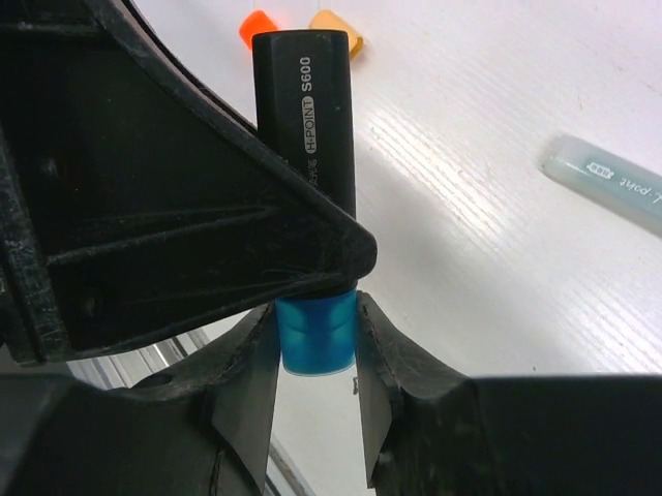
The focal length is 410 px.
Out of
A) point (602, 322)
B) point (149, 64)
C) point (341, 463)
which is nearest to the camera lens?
point (149, 64)

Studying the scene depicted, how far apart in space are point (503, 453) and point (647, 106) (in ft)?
0.854

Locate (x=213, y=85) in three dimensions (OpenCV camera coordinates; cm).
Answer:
(-9.7, -13.5, 33.2)

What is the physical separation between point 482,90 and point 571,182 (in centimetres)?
7.8

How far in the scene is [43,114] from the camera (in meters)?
0.074

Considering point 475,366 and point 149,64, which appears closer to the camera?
point 149,64

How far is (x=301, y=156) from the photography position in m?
0.110

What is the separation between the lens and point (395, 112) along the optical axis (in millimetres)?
271

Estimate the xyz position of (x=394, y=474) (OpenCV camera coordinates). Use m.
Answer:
(0.010, 0.035, 0.063)

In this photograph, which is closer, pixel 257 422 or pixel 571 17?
pixel 257 422

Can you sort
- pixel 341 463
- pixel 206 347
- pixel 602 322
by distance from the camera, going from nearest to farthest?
pixel 206 347
pixel 602 322
pixel 341 463

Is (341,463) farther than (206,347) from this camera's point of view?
Yes

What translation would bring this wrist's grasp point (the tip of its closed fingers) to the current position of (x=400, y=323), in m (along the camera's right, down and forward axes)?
(0.048, 0.027, 0.108)

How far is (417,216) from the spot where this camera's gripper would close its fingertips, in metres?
0.131

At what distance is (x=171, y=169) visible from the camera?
3.38 inches

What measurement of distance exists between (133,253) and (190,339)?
0.251 m

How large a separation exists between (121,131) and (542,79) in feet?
0.792

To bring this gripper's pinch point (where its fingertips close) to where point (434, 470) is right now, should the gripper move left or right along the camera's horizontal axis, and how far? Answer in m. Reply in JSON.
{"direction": "right", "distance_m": 0.016}

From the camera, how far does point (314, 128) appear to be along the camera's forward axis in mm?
108

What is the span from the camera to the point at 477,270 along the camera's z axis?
243mm

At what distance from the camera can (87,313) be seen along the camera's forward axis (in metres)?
0.087

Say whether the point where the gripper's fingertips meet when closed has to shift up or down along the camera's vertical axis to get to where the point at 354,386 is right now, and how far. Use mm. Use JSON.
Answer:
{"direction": "down", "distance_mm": 70}

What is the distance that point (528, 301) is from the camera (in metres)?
0.231

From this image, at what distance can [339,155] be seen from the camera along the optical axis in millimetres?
112

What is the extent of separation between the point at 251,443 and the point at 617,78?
0.261m

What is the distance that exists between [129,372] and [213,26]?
29.8cm

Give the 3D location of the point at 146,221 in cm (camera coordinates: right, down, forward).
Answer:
(-4.0, -0.6, 8.8)
